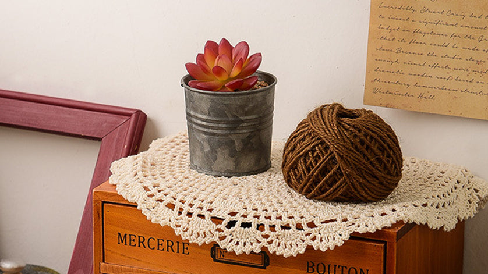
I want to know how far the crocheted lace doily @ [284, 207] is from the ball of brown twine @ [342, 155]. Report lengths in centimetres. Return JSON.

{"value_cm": 5.9}

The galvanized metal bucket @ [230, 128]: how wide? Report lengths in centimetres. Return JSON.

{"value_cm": 7.6}

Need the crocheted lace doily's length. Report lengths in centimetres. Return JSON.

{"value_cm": 27.2}

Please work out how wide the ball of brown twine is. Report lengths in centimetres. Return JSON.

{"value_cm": 8.7}

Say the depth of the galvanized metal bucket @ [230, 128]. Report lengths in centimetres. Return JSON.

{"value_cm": 110.3}

